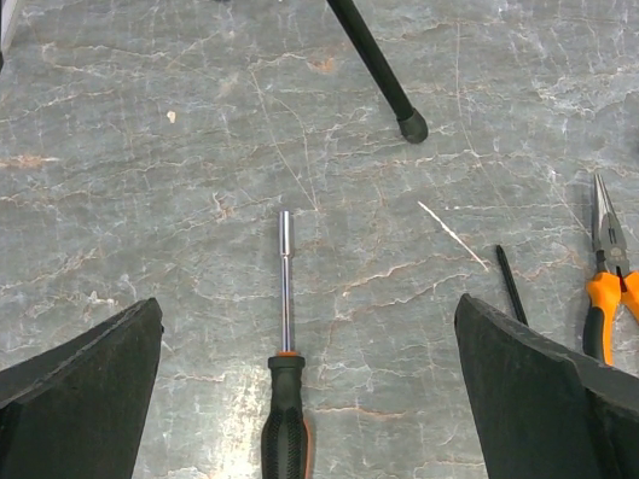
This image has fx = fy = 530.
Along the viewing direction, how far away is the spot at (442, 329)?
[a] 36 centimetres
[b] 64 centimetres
a
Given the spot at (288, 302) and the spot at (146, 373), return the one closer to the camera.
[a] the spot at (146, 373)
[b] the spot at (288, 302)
a
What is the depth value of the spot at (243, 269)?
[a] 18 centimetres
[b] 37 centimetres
b
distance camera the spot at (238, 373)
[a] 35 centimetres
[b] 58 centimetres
a
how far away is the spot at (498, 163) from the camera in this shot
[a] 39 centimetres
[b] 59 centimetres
a
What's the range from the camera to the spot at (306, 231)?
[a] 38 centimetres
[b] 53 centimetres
a
